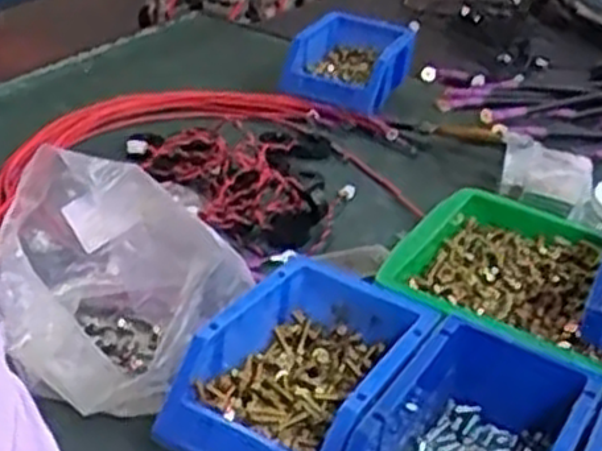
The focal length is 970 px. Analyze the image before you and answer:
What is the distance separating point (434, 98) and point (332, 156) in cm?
23.8

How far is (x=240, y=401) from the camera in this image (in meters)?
0.569

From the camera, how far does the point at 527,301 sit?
2.278ft

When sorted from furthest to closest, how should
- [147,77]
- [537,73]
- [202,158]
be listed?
[537,73] → [147,77] → [202,158]

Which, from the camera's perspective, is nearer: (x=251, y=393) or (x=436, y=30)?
(x=251, y=393)

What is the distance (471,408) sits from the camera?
615 millimetres

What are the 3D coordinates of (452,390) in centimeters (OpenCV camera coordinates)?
(9.6, 10.5, 61.8)

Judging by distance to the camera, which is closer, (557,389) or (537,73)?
(557,389)

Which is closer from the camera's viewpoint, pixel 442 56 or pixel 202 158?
pixel 202 158

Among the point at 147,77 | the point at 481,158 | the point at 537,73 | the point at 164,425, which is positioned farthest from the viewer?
the point at 537,73

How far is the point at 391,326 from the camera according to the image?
0.619 metres

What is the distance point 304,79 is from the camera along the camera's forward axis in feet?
3.452

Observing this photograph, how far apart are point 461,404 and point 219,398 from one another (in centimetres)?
15.9

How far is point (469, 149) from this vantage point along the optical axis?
1004mm

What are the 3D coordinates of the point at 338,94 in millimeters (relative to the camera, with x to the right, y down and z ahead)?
(41, -142, 1036)

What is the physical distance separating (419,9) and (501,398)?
93.1 cm

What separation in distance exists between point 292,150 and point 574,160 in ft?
0.876

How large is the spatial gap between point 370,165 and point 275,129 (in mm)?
102

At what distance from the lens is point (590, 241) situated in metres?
0.728

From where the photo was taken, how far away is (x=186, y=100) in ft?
3.341

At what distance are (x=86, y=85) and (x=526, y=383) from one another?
2.170ft

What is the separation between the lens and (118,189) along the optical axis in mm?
617

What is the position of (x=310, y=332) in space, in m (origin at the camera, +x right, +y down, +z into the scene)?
(0.006, 0.071, 0.638)
